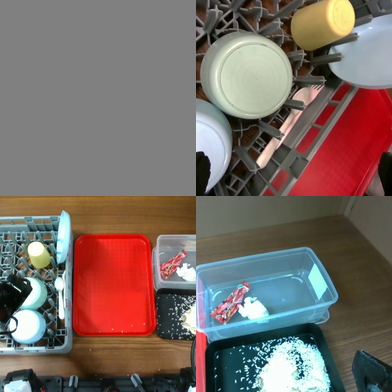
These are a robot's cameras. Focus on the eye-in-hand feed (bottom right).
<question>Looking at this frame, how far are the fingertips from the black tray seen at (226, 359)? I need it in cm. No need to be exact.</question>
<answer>35 cm.</answer>
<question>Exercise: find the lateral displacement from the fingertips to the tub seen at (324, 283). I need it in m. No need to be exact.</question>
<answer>Right: 0.14 m.</answer>
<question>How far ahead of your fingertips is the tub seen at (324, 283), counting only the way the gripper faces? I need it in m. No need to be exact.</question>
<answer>0.33 m.</answer>
